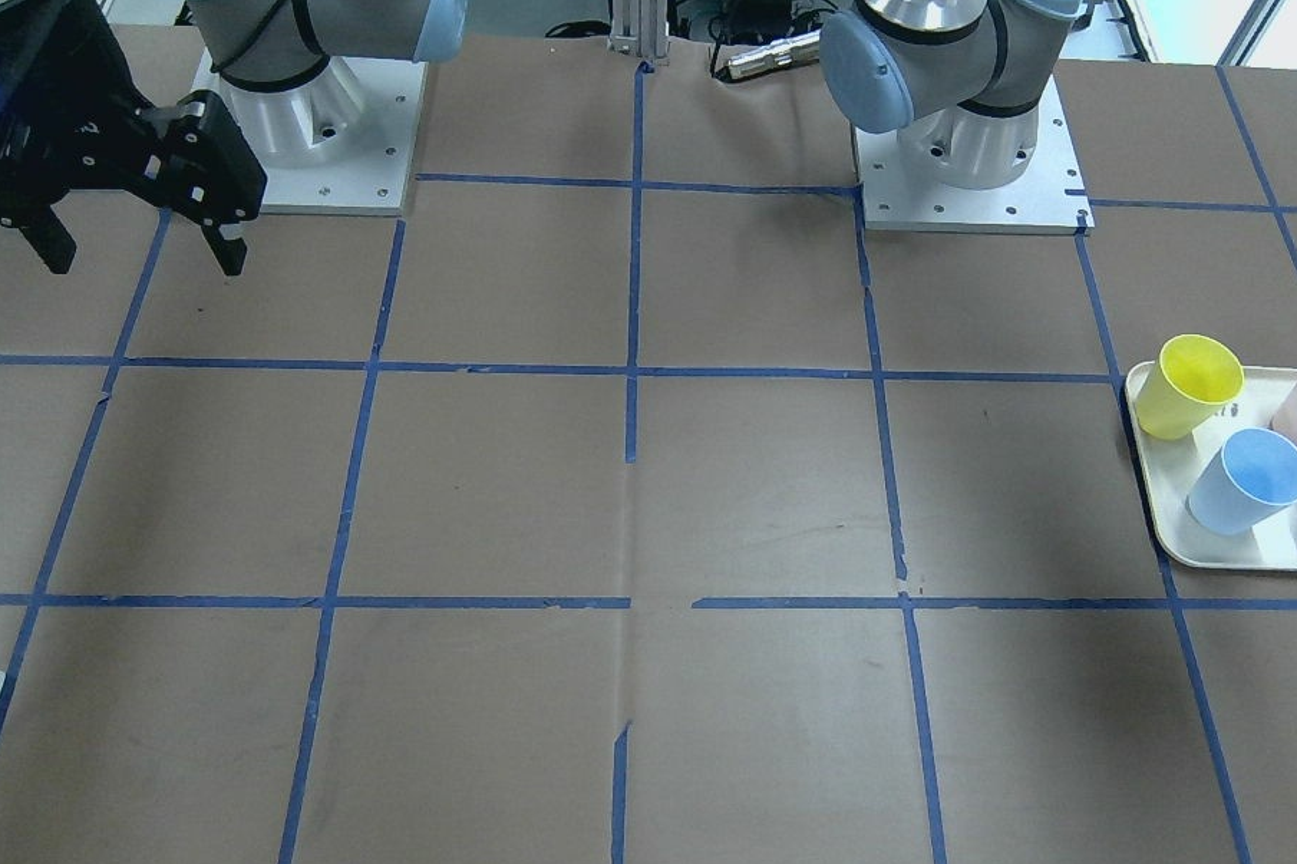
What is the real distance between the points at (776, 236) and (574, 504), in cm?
37.5
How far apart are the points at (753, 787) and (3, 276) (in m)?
0.88
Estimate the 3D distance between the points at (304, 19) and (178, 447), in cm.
40.9
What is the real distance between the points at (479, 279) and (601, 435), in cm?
22.7
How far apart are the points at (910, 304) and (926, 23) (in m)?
0.28
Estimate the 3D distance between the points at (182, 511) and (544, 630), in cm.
33.8
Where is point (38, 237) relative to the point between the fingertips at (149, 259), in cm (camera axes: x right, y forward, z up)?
-4.1, -2.9, 0.5
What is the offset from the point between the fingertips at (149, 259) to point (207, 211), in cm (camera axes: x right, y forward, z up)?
5.4, -4.6, 1.4
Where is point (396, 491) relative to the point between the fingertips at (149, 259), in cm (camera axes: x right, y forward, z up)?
2.2, 35.7, -13.9
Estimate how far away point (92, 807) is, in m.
0.75
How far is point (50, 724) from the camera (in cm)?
77.9
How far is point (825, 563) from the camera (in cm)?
88.0
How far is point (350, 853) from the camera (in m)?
0.74
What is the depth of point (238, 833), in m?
0.75
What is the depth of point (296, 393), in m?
0.94
